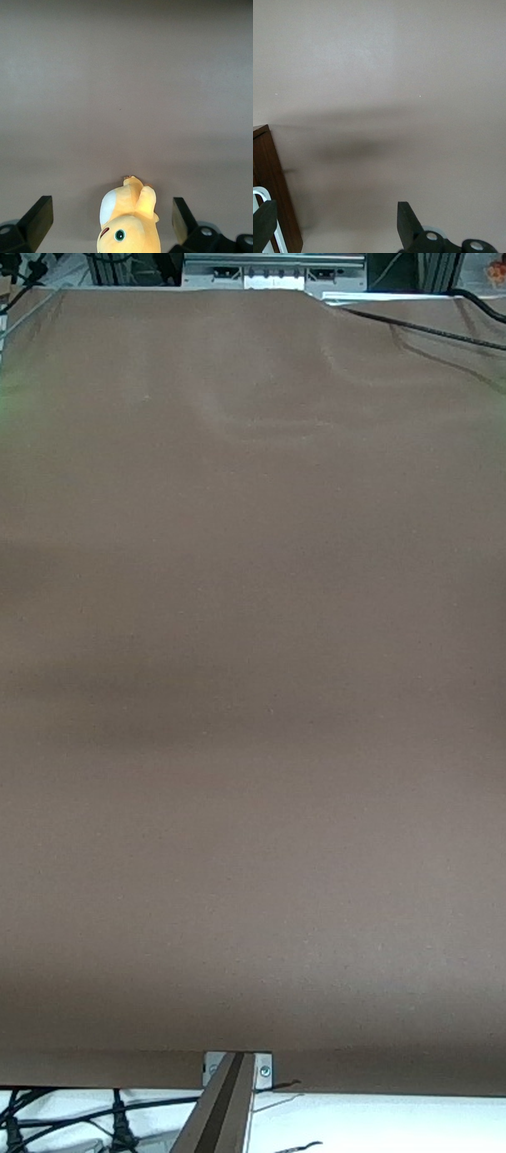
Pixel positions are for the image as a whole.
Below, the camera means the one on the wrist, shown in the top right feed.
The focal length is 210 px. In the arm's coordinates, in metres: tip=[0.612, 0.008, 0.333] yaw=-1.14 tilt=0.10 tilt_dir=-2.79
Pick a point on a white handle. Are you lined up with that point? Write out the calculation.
White handle: at (253, 203)
Going straight down, the gripper lands at: (345, 114)
Error right in the image ~ -0.162 m
Error up in the image ~ -0.127 m
Image right, in the arm's axes = (cos(yaw), sin(yaw)) = (cos(-1.14), sin(-1.14)) = (0.418, -0.909)
Image up, in the arm's axes = (-sin(yaw), cos(yaw)) = (0.909, 0.418)
Move = error right * image right + error up * image up = -0.162 * (0.418, -0.909) + (-0.127) * (0.909, 0.418) = (-0.183, 0.094) m
Target = tip + move = (0.612, 0.008) + (-0.183, 0.094) = (0.429, 0.102) m
Distance to move = sqrt((-0.183)**2 + 0.094**2) = 0.206 m
Lined up (within 0.02 m)? 0.206 >= 0.02, so no
